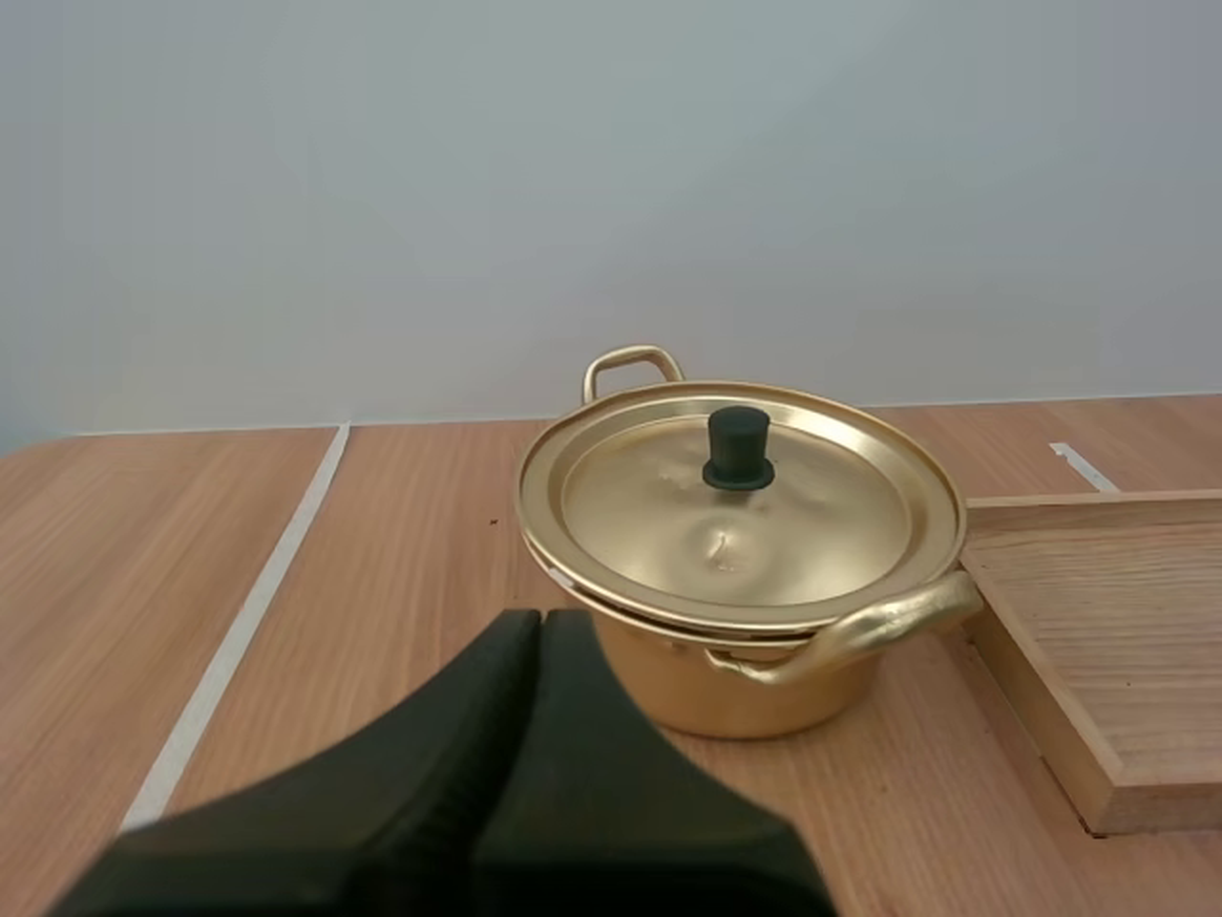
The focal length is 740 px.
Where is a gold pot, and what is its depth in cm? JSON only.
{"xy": [753, 535], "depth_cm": 26.0}
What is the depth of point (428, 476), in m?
0.439
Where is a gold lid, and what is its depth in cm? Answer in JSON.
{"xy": [860, 520], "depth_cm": 27.2}
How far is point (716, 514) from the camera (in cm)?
26.9
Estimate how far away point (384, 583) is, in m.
0.355
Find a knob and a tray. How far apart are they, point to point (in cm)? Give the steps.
Knob: pixel (736, 467), depth ≈ 27.8 cm
Tray: pixel (1096, 635), depth ≈ 30.6 cm
Offset in the image plane ≈ 17.0 cm
Depth offset = 30.6 − 27.8 = 2.8 cm
Distance = √(offset in the image plane² + depth offset²) = √(17.0² + 2.8²) = 17.2 cm
